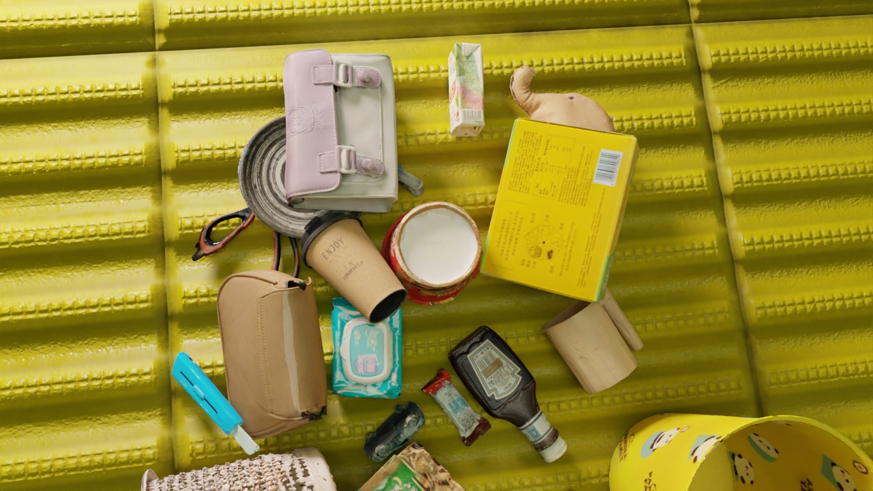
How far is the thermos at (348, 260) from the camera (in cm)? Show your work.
Edge pixels: (318, 216), (382, 320)
True size parallel to the image plane ≈ 15.7 cm
Apparent size = √((382 - 318)² + (320 - 216)²) = 122 px
Focal length ≈ 630 px
Depth = focal length × true size / apparent size = 630 × 15.7 / 122 = 81.1 cm
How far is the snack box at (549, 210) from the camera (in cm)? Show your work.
Edge pixels: (578, 127), (539, 289)
True size parallel to the image plane ≈ 21.4 cm
Apparent size = √((578 - 539)² + (289 - 127)²) = 167 px
Depth = focal length × true size / apparent size = 630 × 21.4 / 167 = 80.7 cm
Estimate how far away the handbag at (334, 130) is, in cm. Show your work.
Edge pixels: (342, 53), (342, 210)
True size parallel to the image plane ≈ 20.6 cm
Apparent size = 210 - 53 = 157 px
Depth = focal length × true size / apparent size = 630 × 20.6 / 157 = 82.7 cm
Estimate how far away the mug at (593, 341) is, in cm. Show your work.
Edge pixels: (572, 305), (622, 380)
True size parallel to the image plane ≈ 12.2 cm
Apparent size = √((622 - 572)² + (380 - 305)²) = 90 px
Depth = focal length × true size / apparent size = 630 × 12.2 / 90 = 85.4 cm
